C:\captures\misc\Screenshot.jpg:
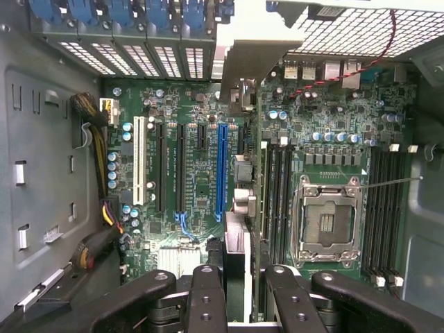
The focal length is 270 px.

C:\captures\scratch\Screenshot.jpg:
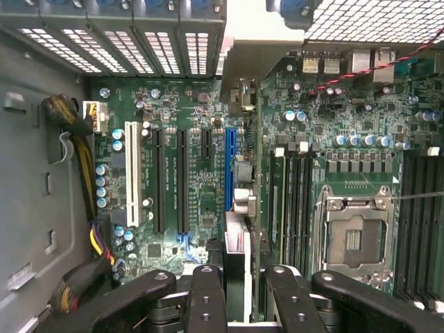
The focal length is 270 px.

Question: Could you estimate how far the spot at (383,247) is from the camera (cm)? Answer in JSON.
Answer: {"value_cm": 25.3}

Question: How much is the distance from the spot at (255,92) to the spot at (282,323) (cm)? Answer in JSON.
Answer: {"value_cm": 9.4}

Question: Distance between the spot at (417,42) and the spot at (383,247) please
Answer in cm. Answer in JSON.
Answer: {"value_cm": 17.5}

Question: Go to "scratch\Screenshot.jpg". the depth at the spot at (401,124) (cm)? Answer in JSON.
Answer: {"value_cm": 24.5}

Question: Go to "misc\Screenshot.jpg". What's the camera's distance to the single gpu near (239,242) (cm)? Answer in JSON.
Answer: {"value_cm": 12.6}

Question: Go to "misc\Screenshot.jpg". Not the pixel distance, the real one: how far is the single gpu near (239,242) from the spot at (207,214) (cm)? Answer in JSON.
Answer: {"value_cm": 16.1}

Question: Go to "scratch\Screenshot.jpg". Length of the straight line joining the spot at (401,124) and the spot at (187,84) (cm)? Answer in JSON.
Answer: {"value_cm": 19.5}

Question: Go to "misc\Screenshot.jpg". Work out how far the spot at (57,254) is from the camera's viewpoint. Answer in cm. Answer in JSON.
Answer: {"value_cm": 19.7}

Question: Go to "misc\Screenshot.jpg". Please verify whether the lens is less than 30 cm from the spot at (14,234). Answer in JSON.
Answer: {"value": true}

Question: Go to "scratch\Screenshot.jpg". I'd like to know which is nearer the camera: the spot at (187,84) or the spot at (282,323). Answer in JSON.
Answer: {"value": "spot at (282,323)"}

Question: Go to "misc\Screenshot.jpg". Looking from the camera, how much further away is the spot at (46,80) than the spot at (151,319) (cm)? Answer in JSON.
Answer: {"value_cm": 8.4}

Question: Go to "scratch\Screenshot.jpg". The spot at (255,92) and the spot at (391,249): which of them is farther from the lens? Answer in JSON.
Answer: {"value": "spot at (391,249)"}

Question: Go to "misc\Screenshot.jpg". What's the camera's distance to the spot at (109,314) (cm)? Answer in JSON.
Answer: {"value_cm": 8.0}

